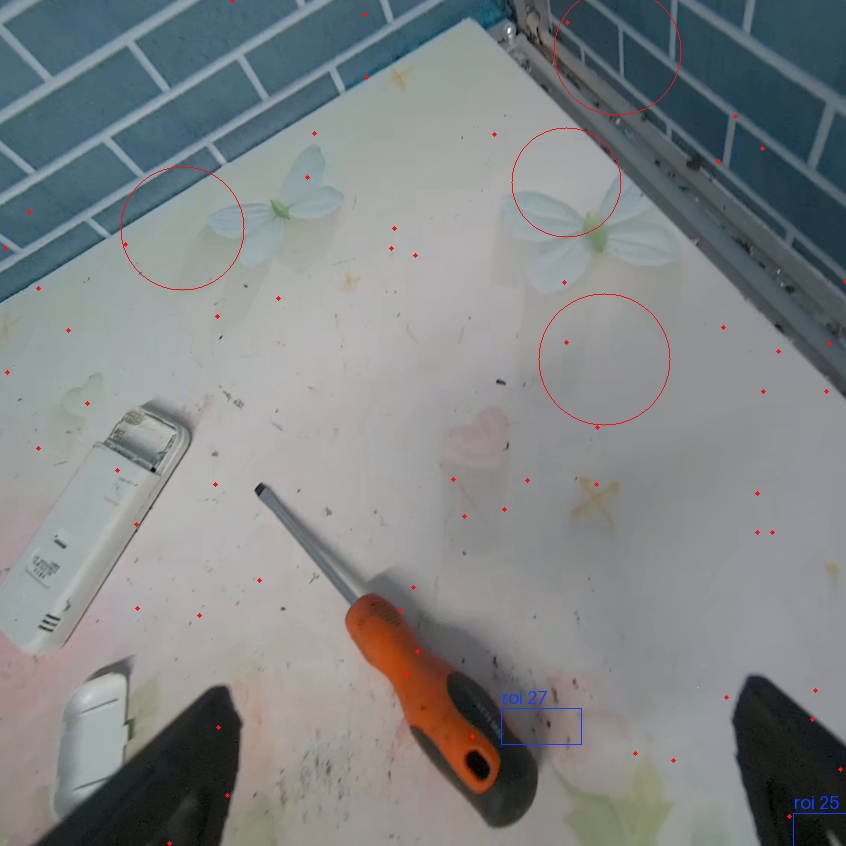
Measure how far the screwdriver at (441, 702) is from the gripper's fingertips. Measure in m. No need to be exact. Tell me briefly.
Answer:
Roughly 0.11 metres.
